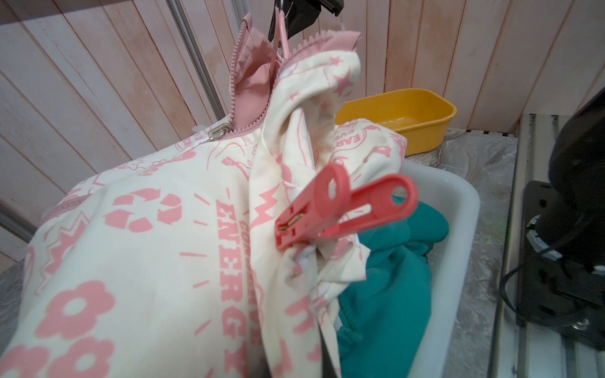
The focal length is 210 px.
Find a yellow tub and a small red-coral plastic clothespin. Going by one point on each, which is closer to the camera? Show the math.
Yellow tub: at (414, 112), depth: about 46.5 cm
Small red-coral plastic clothespin: at (293, 223), depth: about 7.8 cm
Compare the depths: 7.8 < 46.5
Closer: small red-coral plastic clothespin
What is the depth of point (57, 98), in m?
0.434
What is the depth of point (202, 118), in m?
0.668
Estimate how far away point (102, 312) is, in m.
0.066
